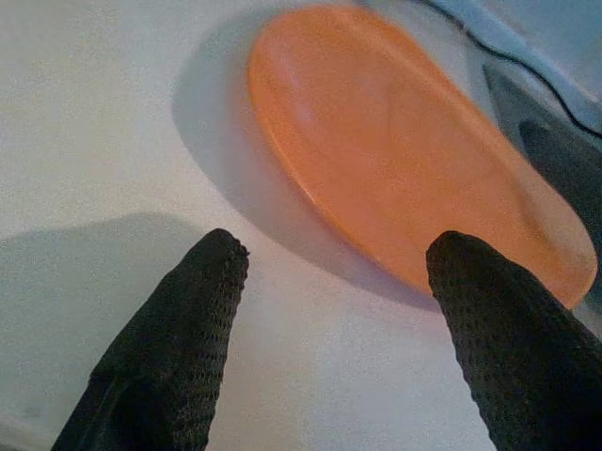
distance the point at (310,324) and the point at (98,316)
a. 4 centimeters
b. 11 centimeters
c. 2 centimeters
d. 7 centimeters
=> d
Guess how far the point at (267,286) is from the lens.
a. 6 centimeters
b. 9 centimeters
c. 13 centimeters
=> c
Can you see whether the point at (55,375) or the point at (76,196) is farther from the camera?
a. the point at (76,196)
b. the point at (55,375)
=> a
